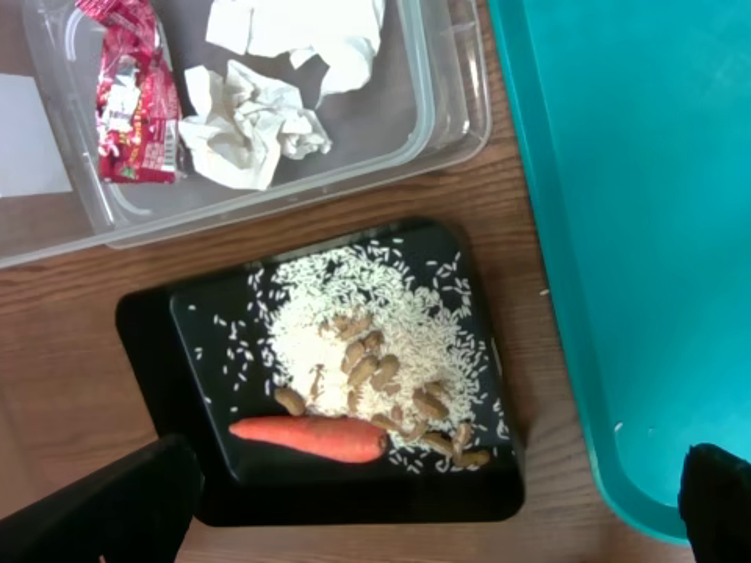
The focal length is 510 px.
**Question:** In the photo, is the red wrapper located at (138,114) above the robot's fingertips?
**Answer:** yes

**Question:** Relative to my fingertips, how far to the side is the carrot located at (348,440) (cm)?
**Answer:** 6.3 cm to the left

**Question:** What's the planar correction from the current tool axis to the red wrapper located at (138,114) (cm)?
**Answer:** 19.8 cm to the left and 2.6 cm up

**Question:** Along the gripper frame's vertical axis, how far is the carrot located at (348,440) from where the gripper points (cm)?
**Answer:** 17.6 cm down

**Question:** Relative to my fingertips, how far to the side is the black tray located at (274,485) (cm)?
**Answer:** 13.3 cm to the left

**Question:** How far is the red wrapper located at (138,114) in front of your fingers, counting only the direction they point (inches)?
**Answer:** roughly 10.8 in

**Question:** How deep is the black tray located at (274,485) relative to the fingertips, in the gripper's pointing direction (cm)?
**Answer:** roughly 22.0 cm

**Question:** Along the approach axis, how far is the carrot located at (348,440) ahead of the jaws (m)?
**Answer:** roughly 0.192 m

